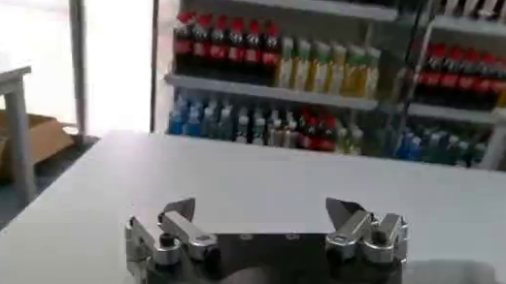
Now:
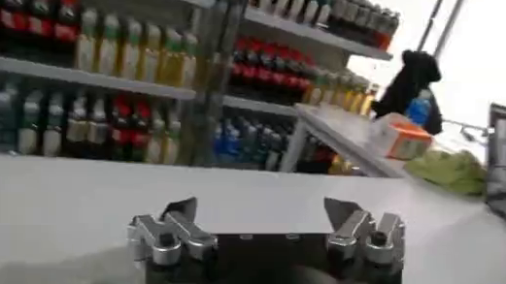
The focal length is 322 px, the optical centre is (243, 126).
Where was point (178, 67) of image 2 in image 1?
[361, 79]
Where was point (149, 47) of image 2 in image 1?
[335, 63]
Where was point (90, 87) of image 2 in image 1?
[280, 102]
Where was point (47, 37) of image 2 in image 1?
[257, 64]
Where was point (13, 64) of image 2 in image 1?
[234, 87]
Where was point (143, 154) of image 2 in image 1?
hidden
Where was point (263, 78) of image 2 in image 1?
[450, 84]
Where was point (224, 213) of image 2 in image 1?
[478, 201]
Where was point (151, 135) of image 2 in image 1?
[335, 142]
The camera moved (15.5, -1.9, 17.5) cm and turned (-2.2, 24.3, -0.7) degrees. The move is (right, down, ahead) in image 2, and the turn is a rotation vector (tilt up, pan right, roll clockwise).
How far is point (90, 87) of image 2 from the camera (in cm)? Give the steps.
Match in image 1: (280, 102)
Lens distortion: small
Corrected for the turn = (280, 102) rotated by (2.2, -24.3, 0.7) degrees = (140, 88)
Disparity in x = 140 - 90 = 50 px
Pixels from centre = 140 - 243 = -103 px
Depth = (focal length · move right - pixels from centre · move ahead) / disparity = (322 · 15.5 - (-103) · 17.5) / 50 = (4991 - (-1802.5)) / 50 = 6793.5 / 50 = 135.9 cm
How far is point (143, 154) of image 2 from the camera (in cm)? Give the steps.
Match in image 1: hidden, so can't triangulate
Estimated depth ≈ 129.5 cm
